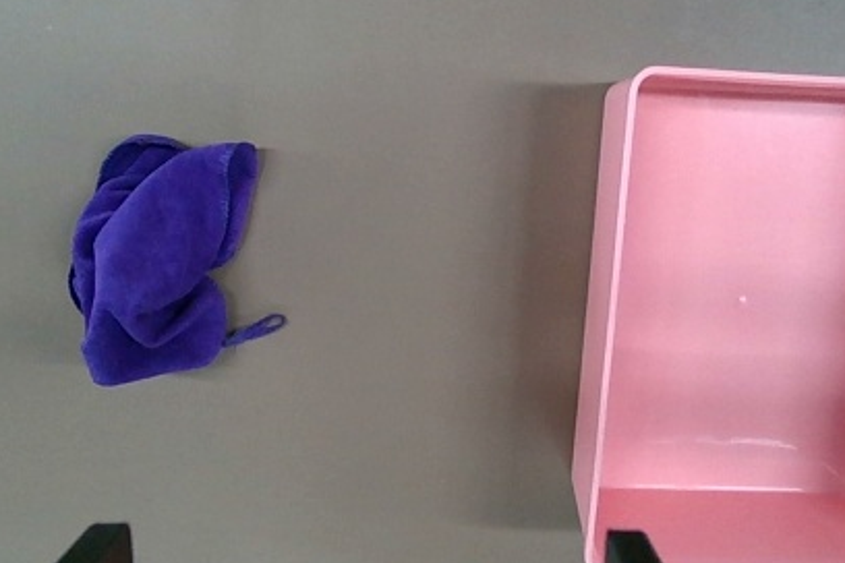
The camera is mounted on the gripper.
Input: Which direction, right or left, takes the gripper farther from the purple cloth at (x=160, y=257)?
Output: Right.
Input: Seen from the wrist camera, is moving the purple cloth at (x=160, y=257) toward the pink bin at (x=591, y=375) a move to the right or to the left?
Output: Right.
